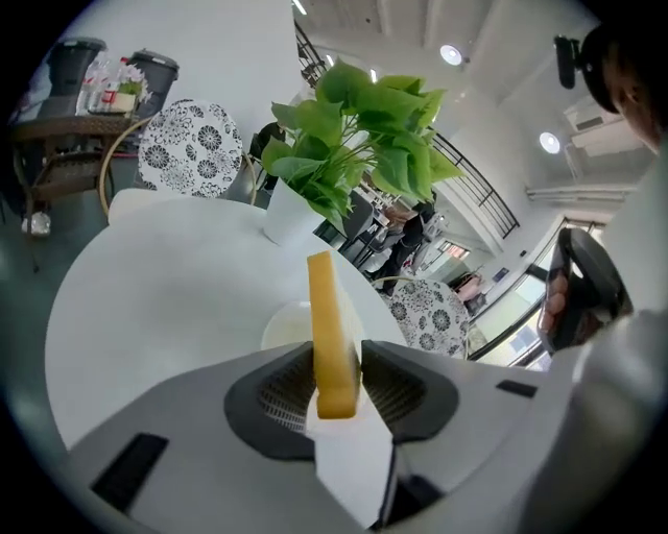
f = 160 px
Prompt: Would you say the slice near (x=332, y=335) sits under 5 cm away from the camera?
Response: no

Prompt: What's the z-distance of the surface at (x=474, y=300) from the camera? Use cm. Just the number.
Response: 269.2

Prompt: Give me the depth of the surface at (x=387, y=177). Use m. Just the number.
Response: 0.168

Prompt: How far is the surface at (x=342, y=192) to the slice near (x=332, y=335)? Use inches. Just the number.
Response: 7.4

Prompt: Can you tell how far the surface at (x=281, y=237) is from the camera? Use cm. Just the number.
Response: 25.3

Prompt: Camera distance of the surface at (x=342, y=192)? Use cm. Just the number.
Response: 21.2

